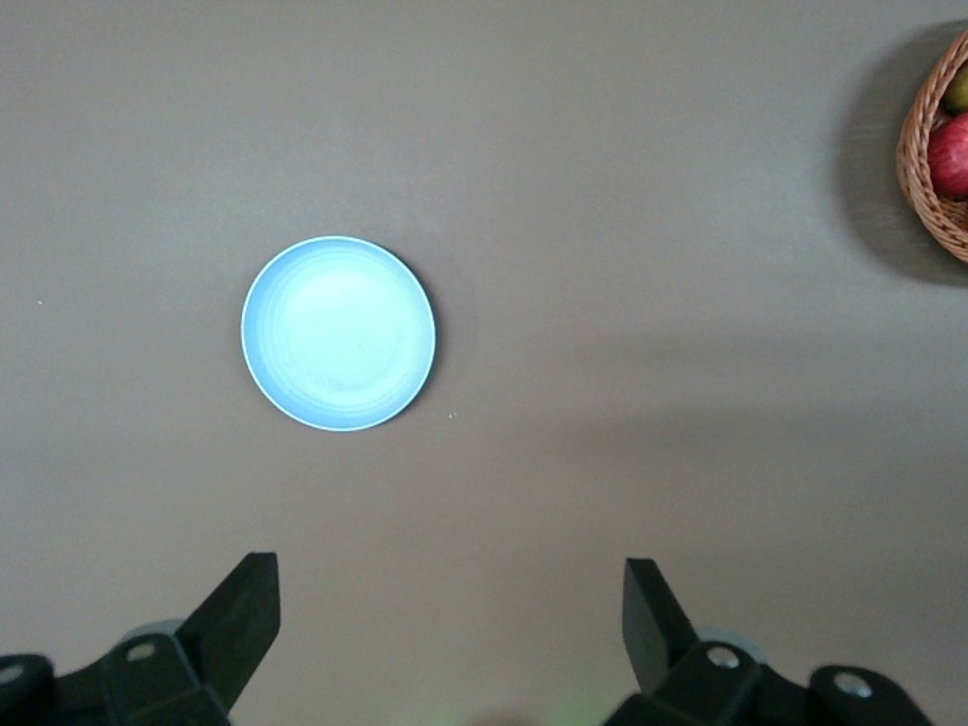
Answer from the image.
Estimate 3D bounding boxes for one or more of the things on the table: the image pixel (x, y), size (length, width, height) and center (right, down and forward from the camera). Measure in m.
1. light blue plate: [339, 333], [0.194, 0.194, 0.019], [-0.150, -0.029, 0.613] m

